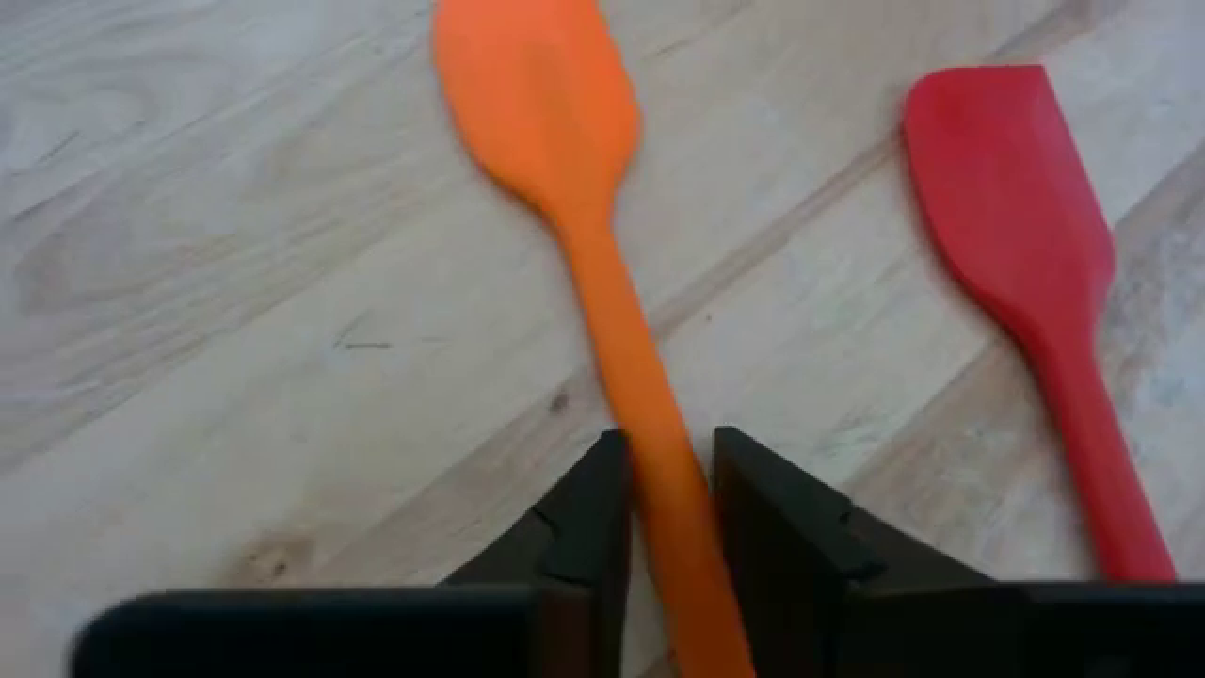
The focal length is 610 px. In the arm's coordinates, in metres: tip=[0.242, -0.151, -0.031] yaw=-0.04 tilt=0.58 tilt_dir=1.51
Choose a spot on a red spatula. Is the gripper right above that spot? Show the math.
Red spatula: pixel (1019, 228)
Spot straight below the gripper: (664, 451)
Error right in the picture ≈ 0.056 m
Error up in the picture ≈ 0.033 m
Picture right, in the arm's axes = (cos(yaw), sin(yaw)) = (cos(-0.04), sin(-0.04)) = (0.999, -0.040)
Picture up, in the arm's axes = (-sin(yaw), cos(yaw)) = (0.040, 0.999)
Move = error right × picture right + error up × picture up = 0.056 × (0.999, -0.040) + 0.033 × (0.040, 0.999) = (0.057, 0.031) m
Goal = tip + move = (0.242, -0.151) + (0.057, 0.031) = (0.299, -0.120) m
Distance to move = √(0.057² + 0.031²) = 0.065 m
Lined up (within 0.02 m)? 0.065 ≥ 0.02, so no
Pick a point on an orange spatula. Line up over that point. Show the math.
Orange spatula: pixel (537, 87)
Spot straight below the gripper: (664, 451)
Error right in the picture ≈ -0.022 m
Error up in the picture ≈ 0.061 m
Picture right, in the arm's axes = (cos(yaw), sin(yaw)) = (cos(-0.04), sin(-0.04)) = (0.999, -0.040)
Picture up, in the arm's axes = (-sin(yaw), cos(yaw)) = (0.040, 0.999)
Move = error right × picture right + error up × picture up = -0.022 × (0.999, -0.040) + 0.061 × (0.040, 0.999) = (-0.020, 0.062) m
Goal = tip + move = (0.242, -0.151) + (-0.020, 0.062) = (0.222, -0.089) m
Distance to move = √((-0.020)² + 0.062²) = 0.065 m
Lined up before the move (within 0.02 m)? 0.065 ≥ 0.02, so no
